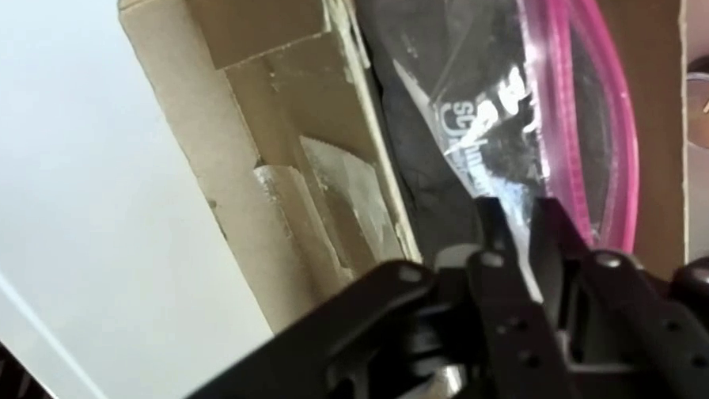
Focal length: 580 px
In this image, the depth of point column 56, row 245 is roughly 472 mm.
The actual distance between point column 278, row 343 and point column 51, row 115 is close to 377 mm.
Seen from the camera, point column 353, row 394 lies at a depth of 103 mm.
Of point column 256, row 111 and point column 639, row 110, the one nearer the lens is point column 639, row 110.
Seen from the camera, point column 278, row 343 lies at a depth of 101 mm.
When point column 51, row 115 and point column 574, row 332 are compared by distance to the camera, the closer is point column 574, row 332.
